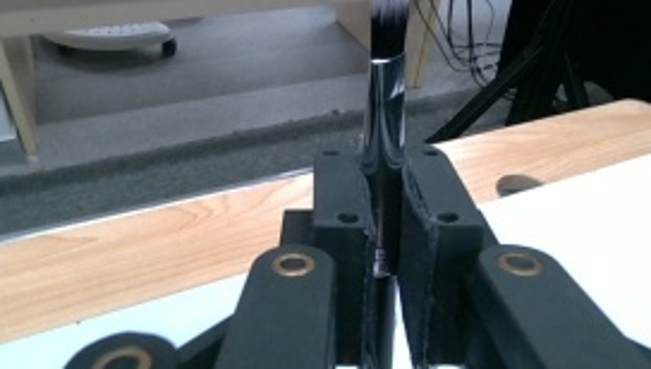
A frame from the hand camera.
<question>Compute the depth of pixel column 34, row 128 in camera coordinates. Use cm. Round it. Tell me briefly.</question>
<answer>The camera sees pixel column 34, row 128 at a depth of 138 cm.</answer>
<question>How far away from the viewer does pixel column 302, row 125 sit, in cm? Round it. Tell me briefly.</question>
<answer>The camera is separated from pixel column 302, row 125 by 151 cm.</answer>
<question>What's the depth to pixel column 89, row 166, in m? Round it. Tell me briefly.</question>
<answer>The camera sees pixel column 89, row 166 at a depth of 1.30 m.</answer>
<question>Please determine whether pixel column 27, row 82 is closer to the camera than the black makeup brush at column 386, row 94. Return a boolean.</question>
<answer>false</answer>
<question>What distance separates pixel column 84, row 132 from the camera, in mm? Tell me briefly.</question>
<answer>From where the picture was taken, pixel column 84, row 132 is about 1399 mm away.</answer>
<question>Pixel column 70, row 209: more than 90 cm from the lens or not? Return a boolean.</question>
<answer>true</answer>
